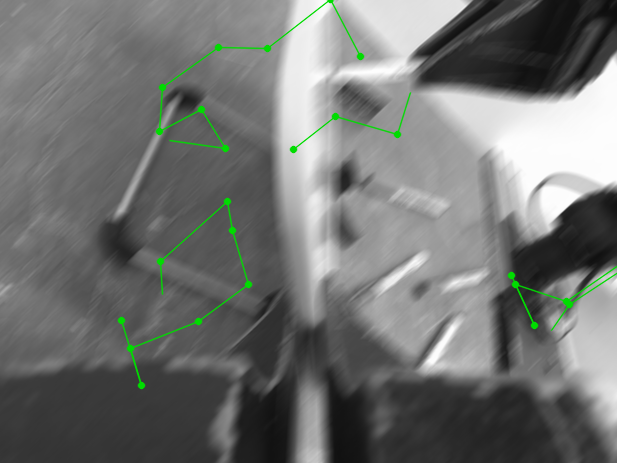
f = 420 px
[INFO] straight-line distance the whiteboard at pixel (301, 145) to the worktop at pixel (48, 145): 21.3 centimetres
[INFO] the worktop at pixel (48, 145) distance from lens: 23.2 centimetres
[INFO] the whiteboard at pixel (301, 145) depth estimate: 7.6 centimetres
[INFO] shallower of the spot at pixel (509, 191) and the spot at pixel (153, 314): the spot at pixel (153, 314)
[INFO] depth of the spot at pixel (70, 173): 23.2 centimetres
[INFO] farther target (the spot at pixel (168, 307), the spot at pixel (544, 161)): the spot at pixel (544, 161)
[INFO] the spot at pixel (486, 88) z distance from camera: 26.3 centimetres
